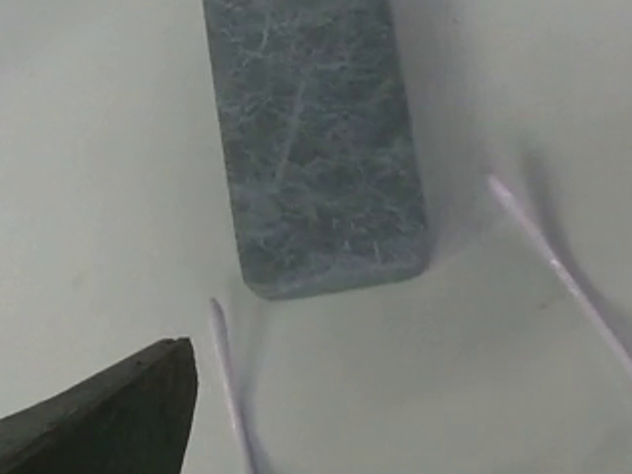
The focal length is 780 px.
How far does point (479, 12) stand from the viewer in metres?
0.307

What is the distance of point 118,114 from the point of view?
1.050ft

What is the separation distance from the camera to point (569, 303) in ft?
0.928

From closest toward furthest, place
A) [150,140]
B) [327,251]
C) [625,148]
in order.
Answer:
[327,251] < [625,148] < [150,140]

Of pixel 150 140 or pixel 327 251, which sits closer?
pixel 327 251

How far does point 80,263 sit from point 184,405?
0.176 m

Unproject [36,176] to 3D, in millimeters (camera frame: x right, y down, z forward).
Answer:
(-107, -23, 320)

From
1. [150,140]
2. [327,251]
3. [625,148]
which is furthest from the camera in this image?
[150,140]

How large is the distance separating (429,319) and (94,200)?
137 mm

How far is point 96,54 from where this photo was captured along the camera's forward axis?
0.326 meters

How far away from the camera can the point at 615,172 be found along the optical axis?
28.9 cm

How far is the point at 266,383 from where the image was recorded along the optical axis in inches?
11.58

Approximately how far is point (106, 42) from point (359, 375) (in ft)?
0.544

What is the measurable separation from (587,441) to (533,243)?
76 millimetres

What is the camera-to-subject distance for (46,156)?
0.321m

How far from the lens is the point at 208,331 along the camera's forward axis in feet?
0.986

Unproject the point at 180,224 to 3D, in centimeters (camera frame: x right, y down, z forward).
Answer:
(-5.1, -0.5, 30.9)

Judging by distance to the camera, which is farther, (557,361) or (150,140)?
(150,140)

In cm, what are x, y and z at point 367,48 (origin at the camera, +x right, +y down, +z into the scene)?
(1.9, -6.6, 27.7)

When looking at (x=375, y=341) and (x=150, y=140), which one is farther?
(x=150, y=140)

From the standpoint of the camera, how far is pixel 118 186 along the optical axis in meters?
0.315

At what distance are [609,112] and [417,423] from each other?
14.0 centimetres

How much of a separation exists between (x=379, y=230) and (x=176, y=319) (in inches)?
3.53
